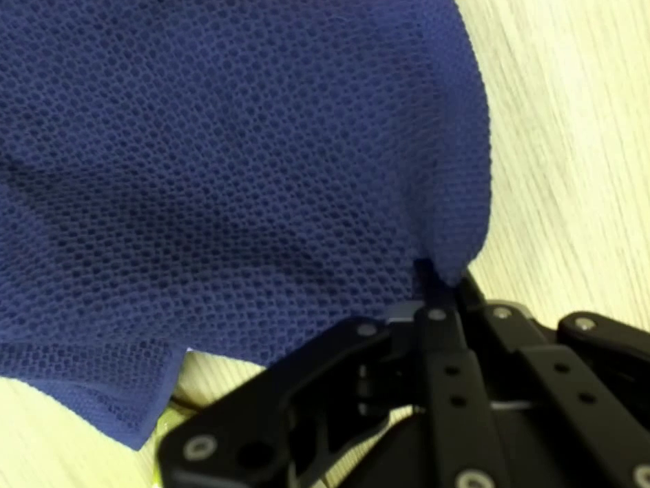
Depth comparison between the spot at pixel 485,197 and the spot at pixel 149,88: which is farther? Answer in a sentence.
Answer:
The spot at pixel 149,88 lies farther out.
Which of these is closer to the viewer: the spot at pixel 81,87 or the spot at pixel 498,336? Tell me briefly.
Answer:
The spot at pixel 498,336, by the look of it.
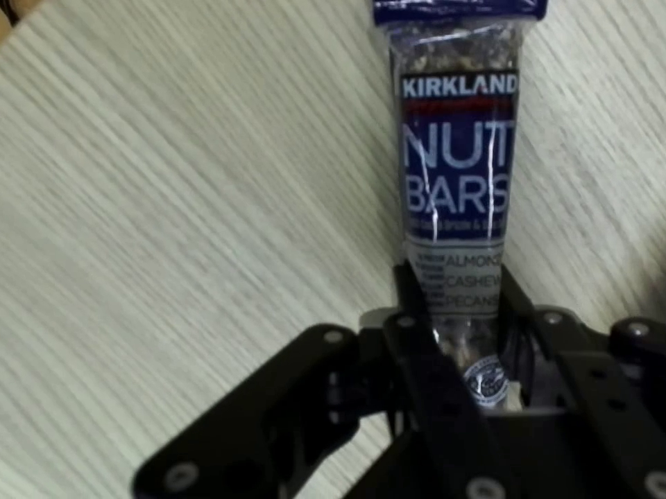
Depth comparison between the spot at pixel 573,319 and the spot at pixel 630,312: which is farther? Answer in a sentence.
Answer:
The spot at pixel 630,312 lies farther out.
